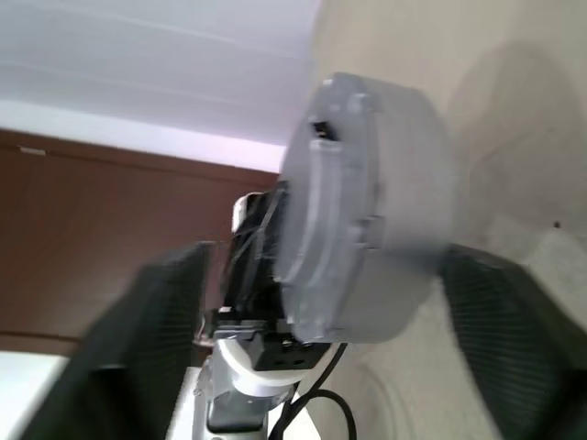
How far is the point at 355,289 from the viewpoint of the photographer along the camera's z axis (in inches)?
3.47

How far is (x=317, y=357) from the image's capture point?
200 mm

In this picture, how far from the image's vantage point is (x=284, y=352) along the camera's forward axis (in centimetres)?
18.5

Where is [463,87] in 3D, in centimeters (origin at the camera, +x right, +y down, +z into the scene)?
(9.5, -7.2, 19.6)

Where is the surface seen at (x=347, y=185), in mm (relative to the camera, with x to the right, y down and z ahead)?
(14, -9, 91)

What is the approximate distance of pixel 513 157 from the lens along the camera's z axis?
156mm

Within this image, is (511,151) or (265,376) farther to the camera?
(265,376)

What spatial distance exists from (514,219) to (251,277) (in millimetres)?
117

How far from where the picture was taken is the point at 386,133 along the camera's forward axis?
0.086 metres

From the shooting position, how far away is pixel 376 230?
8.4 cm

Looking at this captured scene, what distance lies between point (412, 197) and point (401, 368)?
18.8 cm

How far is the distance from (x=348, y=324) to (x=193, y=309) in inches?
1.59

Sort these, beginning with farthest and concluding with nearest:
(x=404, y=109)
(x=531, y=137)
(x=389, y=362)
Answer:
(x=389, y=362), (x=531, y=137), (x=404, y=109)

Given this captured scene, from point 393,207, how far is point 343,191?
0.013 metres

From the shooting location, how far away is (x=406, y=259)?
8.9 centimetres

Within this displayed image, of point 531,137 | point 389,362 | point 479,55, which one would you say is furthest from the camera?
point 389,362

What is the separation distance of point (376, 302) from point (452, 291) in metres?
0.018

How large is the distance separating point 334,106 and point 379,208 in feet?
0.125

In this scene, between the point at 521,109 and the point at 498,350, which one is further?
the point at 521,109

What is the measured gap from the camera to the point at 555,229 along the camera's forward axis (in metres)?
0.131

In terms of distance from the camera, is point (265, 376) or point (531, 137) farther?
point (265, 376)

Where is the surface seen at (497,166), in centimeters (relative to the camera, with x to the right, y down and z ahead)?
(9.6, -2.5, 16.5)

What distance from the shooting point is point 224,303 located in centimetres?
18.1
